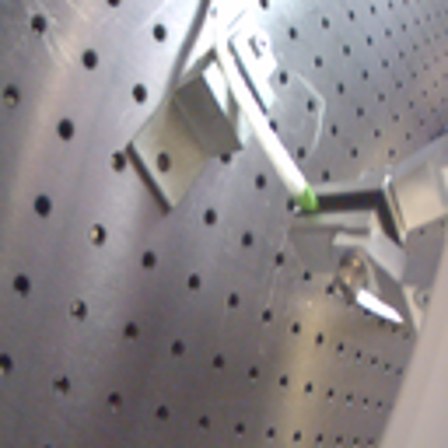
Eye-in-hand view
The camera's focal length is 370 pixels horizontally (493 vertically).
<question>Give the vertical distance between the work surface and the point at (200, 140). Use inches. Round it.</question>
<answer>0 in</answer>
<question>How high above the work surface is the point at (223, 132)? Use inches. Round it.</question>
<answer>1 in</answer>
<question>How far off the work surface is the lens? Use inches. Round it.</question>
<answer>6 in</answer>
